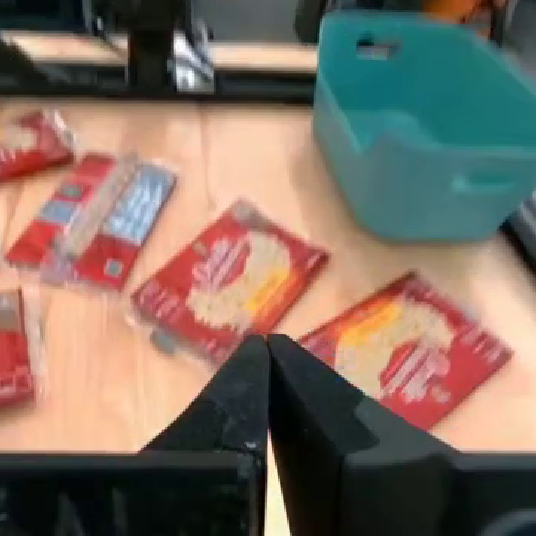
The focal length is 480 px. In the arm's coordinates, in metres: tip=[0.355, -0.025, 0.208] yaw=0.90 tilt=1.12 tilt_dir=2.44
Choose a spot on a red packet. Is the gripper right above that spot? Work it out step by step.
Red packet: pixel (407, 347)
Spot straight below the gripper: below the image
Offset right in the image ~ 0.152 m
Offset up in the image ~ 0.153 m
Image right, in the arm's axes = (cos(yaw), sin(yaw)) = (cos(0.90), sin(0.90)) = (0.622, 0.783)
Image up, in the arm's axes = (-sin(yaw), cos(yaw)) = (-0.783, 0.622)
Move = offset right * image right + offset up * image up = 0.152 * (0.622, 0.783) + 0.153 * (-0.783, 0.622) = (-0.025, 0.214) m
New position = tip + move = (0.355, -0.025) + (-0.025, 0.214) = (0.330, 0.189) m
Length of the move = sqrt((-0.025)**2 + 0.214**2) = 0.215 m
Lined up (within 0.02 m)? 0.215 >= 0.02, so no
